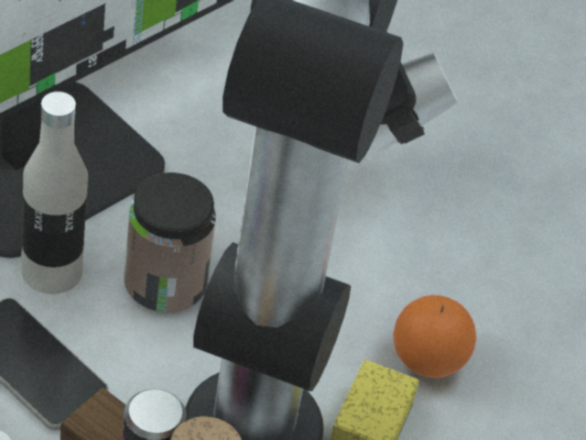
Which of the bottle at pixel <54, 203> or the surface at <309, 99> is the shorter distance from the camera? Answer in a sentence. Weighing the bottle at pixel <54, 203> against the surface at <309, 99> for camera distance, the nearer is the surface at <309, 99>.
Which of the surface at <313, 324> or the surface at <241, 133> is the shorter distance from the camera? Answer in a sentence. Weighing the surface at <313, 324> against the surface at <241, 133> for camera distance, the nearer is the surface at <313, 324>.
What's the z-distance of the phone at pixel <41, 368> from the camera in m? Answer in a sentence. The phone at pixel <41, 368> lies at roughly 1.79m from the camera.
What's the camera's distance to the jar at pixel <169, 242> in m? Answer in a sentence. Relative to the camera, the jar at pixel <169, 242> sits at a depth of 1.79m.
